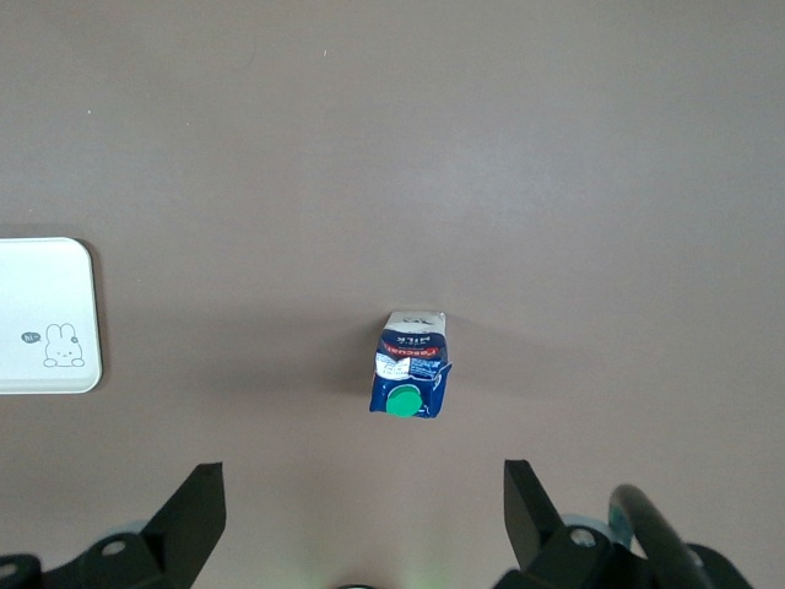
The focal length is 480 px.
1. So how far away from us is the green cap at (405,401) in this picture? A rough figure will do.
46 cm.
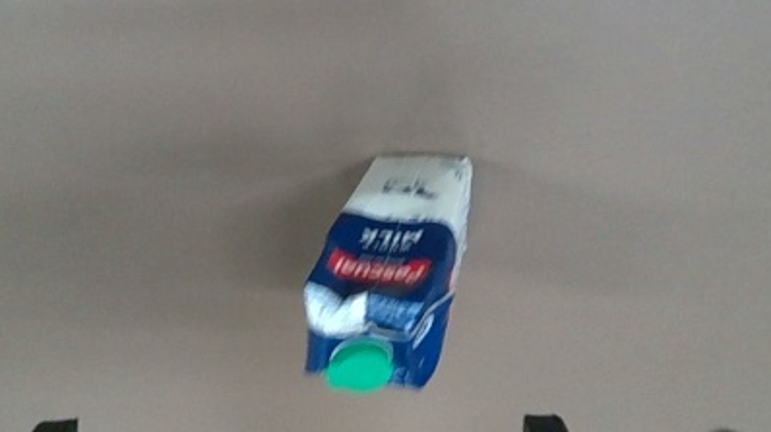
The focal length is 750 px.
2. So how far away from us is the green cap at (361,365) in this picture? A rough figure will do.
37 cm.
